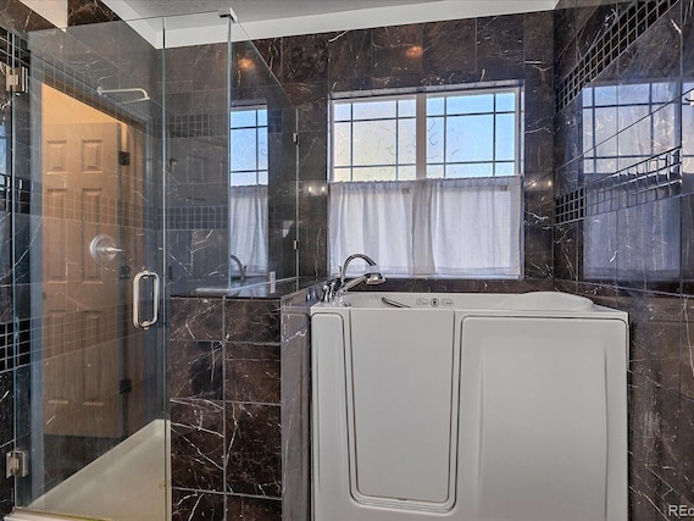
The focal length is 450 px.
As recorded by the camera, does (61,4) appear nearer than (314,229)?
Yes

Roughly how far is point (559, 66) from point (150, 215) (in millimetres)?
2422

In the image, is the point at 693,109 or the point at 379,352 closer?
the point at 693,109

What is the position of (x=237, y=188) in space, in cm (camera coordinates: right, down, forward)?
(-51, -33, 208)

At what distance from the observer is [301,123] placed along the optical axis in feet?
10.00

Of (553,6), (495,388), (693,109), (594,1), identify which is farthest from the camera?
(553,6)

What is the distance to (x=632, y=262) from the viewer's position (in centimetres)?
176

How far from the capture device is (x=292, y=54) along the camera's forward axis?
3021mm

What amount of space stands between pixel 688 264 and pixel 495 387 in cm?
80

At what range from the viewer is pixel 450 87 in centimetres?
284

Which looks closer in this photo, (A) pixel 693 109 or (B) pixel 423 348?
(A) pixel 693 109

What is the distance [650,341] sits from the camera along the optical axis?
1.62 metres

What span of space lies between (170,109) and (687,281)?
215 centimetres

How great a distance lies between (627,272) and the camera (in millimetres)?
1805

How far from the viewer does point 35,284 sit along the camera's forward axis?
197 cm

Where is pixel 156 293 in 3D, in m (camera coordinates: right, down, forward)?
(-0.82, 0.14, 1.95)

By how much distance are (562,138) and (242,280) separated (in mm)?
1962

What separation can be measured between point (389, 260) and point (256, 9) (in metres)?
1.85

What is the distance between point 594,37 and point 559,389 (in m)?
1.66

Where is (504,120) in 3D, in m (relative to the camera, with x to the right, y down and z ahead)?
(1.02, -0.91, 2.86)

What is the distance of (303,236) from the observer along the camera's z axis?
9.97 feet

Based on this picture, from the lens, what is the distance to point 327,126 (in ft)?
9.89

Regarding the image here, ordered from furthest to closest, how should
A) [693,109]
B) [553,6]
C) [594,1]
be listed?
[553,6], [594,1], [693,109]
